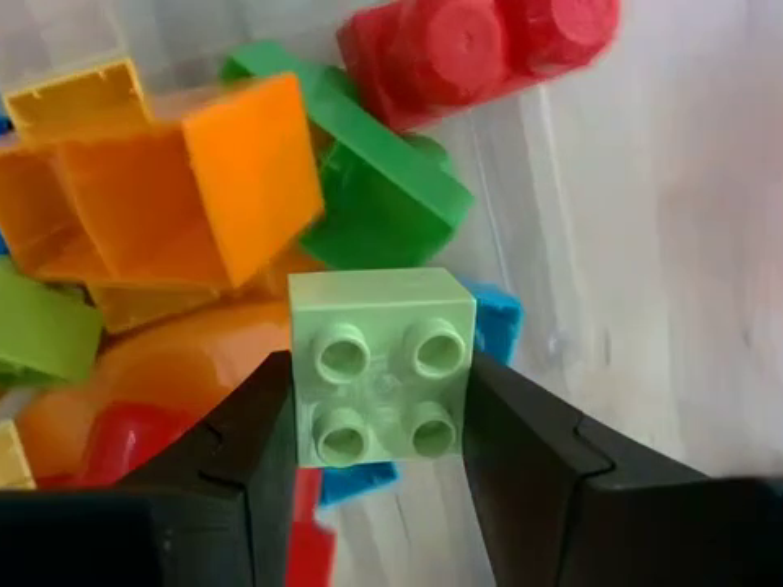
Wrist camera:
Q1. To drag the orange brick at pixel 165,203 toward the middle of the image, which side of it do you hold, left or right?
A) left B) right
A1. B

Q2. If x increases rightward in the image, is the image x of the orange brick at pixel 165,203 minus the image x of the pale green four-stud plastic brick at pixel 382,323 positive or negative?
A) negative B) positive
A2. A

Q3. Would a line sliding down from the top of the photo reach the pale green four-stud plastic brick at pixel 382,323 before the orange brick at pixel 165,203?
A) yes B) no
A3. B

